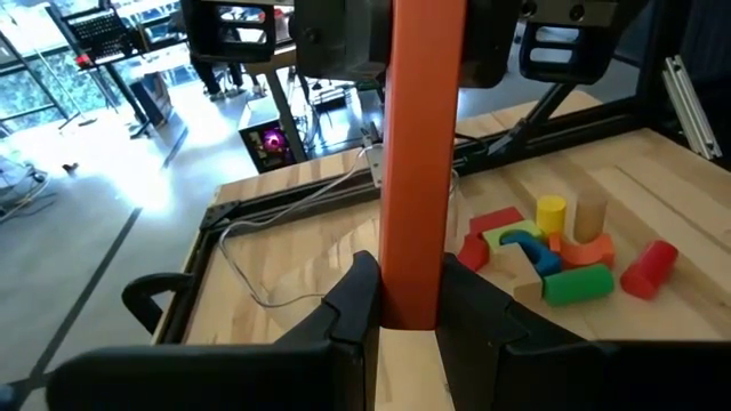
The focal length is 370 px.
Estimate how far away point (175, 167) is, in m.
3.01
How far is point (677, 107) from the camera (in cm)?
52.2
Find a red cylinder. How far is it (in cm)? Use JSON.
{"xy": [645, 275], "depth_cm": 35.2}
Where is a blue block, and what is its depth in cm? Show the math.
Location: (544, 258)
Edge pixels: (510, 234), (557, 272)
Size in the image = √((557 − 510)² + (272 − 234)²) = 60 px
True size ≈ 6.7 cm
Depth = focal length × true size / size in the image = 370 × 6.7 / 60 = 41.3 cm
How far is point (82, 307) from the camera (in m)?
1.83
